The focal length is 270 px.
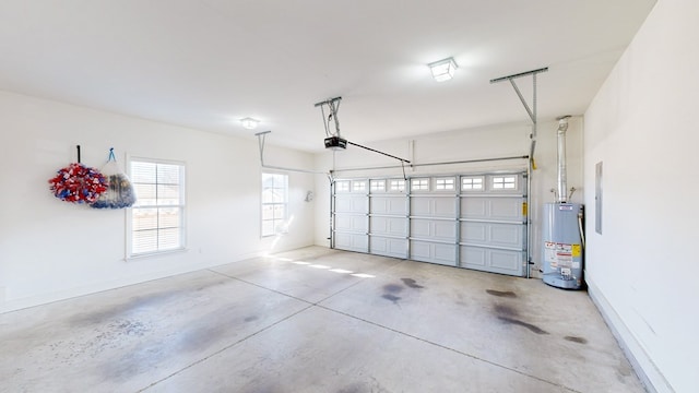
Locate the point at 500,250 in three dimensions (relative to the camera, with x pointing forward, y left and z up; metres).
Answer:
(5.32, -2.99, -1.07)

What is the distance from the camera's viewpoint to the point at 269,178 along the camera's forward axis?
7.09 m

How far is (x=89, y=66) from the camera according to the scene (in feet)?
9.20

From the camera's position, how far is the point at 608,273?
3.08 metres

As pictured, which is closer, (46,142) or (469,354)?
(469,354)

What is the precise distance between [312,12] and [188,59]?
149 centimetres

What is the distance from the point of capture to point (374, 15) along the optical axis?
6.63ft

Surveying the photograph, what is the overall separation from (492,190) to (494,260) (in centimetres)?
140

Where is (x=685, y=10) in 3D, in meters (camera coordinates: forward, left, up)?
(1.58, -1.97, 1.09)

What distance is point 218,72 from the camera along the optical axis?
9.71 ft

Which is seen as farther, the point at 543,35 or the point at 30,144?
the point at 30,144

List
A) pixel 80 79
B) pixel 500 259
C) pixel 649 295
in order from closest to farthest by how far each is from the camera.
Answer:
pixel 649 295 → pixel 80 79 → pixel 500 259

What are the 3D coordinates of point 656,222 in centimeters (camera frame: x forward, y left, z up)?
(195, -223, -19)

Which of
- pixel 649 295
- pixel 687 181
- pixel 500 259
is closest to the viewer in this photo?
pixel 687 181

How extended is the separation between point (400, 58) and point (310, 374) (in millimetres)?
3010

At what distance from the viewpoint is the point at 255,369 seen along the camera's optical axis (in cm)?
235

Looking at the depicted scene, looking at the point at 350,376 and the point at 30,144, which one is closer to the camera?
the point at 350,376

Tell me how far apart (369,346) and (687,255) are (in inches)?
94.4

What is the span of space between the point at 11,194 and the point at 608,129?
7.49m

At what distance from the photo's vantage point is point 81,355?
255cm

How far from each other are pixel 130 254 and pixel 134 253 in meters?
0.08

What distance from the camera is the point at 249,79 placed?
313 cm

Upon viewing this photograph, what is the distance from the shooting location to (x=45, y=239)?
148 inches
